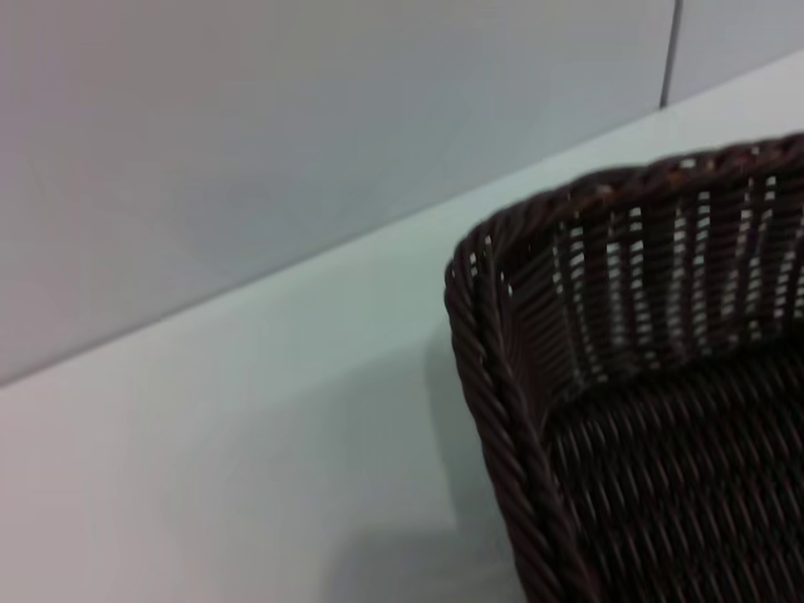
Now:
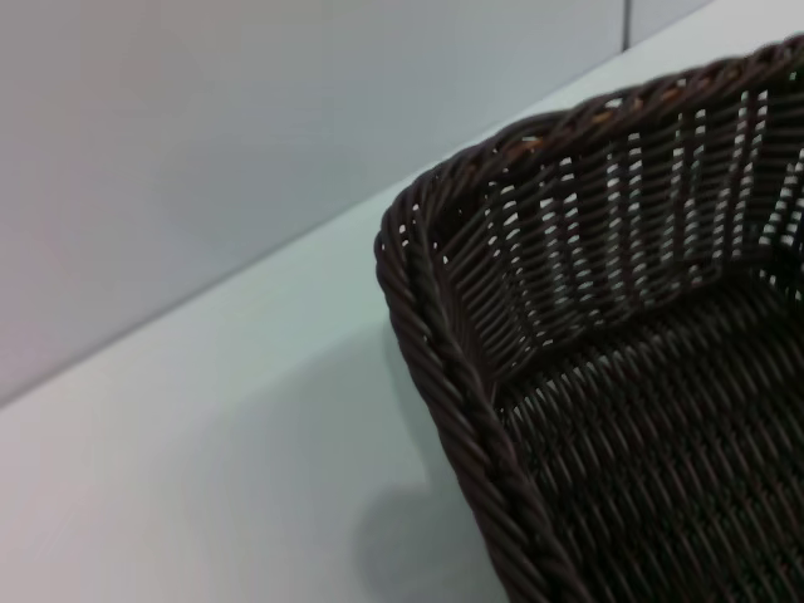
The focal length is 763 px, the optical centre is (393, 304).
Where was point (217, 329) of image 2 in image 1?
[241, 332]
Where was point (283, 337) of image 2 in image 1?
[304, 345]
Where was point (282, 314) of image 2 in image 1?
[305, 324]
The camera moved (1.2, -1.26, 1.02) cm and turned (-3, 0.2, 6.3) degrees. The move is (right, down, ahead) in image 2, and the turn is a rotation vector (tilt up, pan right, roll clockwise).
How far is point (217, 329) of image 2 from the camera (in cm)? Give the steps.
In image 1: (241, 332)
Lens distortion: small
Without the rotation = (241, 332) rotated by (3, -0.2, -6.3) degrees = (240, 309)
Disparity in x = 240 - 217 = 23 px
Pixels from centre = 240 - 393 = -153 px
Depth = (focal length * move right - pixels from centre * move ahead) / disparity = (763 * 1.2 - (-153) * 1.02) / 23 = (915.6 - (-156.06)) / 23 = 1071.66 / 23 = 46.6 cm
